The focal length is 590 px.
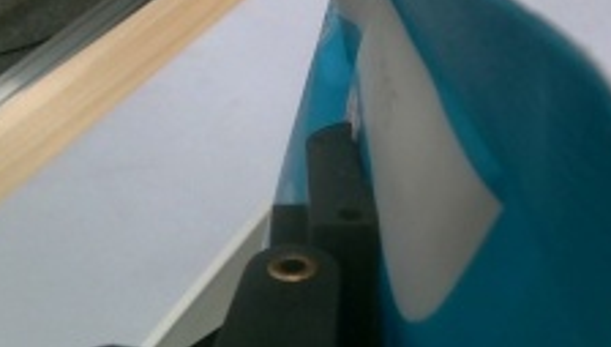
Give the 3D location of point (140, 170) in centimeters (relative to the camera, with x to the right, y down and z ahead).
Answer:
(-10.4, -0.2, 37.3)

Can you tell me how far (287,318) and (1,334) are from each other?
30.1 cm

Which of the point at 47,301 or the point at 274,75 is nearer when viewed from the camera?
the point at 47,301

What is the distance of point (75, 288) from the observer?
32.9cm

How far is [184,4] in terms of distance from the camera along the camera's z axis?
48.7 centimetres

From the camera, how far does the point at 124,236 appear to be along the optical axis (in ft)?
1.142

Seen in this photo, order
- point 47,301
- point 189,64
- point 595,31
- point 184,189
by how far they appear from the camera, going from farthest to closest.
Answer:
point 595,31 > point 189,64 > point 184,189 > point 47,301

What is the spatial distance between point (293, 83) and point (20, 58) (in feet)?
3.579

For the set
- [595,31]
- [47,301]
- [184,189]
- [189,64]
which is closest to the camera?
[47,301]

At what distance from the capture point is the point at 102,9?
136.2 centimetres

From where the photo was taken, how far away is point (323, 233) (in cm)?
8.3

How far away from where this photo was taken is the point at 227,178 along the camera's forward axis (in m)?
0.376

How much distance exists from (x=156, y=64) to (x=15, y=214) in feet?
0.508

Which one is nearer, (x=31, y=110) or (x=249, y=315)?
(x=249, y=315)

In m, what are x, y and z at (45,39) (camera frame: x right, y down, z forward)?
(-0.599, -0.307, 1.334)

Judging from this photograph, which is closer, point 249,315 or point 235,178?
point 249,315

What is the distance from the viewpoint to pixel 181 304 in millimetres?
245

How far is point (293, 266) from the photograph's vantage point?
0.245 feet

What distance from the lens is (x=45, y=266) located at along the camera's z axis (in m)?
0.334

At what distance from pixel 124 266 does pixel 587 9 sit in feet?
1.394

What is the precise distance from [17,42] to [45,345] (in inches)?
47.27

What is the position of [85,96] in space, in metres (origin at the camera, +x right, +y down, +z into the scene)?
(-0.159, -0.055, 0.423)

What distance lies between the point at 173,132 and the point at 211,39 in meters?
0.090
